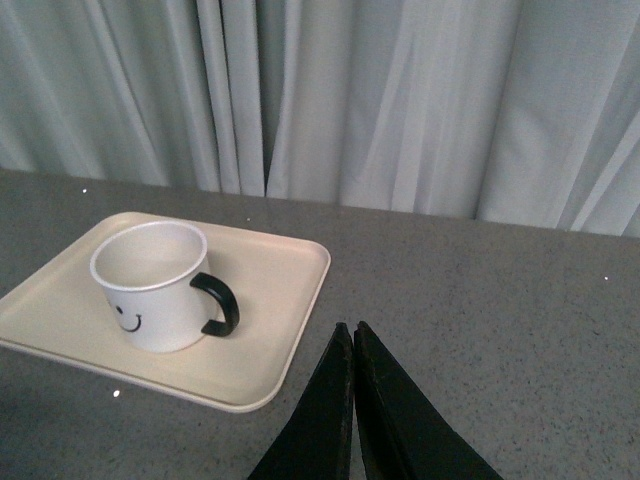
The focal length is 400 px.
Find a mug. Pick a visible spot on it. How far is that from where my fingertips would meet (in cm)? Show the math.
Where the fingertips would meet: at (351, 334), depth: about 10.0 cm
Mug: at (150, 267), depth: about 37.6 cm
Forward = object depth - fingertip depth = 37.6 - 10.0 = 27.6 cm
Right of the fingertips: about -16.9 cm
Down from the fingertips: about -0.1 cm
Distance = sqrt(forward^2 + right^2 + down^2) = sqrt(27.6^2 + (-16.9)^2 + (-0.1)^2) = 32.4 cm
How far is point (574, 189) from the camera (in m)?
0.469
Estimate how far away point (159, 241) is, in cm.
37.0
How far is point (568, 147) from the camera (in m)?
0.432
